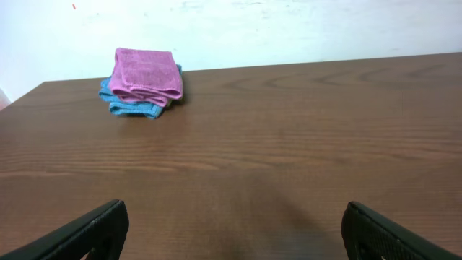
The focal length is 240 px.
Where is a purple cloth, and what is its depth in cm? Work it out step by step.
Location: (146, 76)
Endpoints: (112, 73), (181, 81)
Apparent size = sqrt((181 - 112)^2 + (81 - 73)^2) = 69 px
Real size: about 12.1 cm
Distance from the camera = focal length * real size / apparent size = 240 * 12.1 / 69 = 42.1 cm
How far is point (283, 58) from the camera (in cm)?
61.7
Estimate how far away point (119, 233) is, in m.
0.09
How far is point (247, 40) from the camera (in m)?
0.60
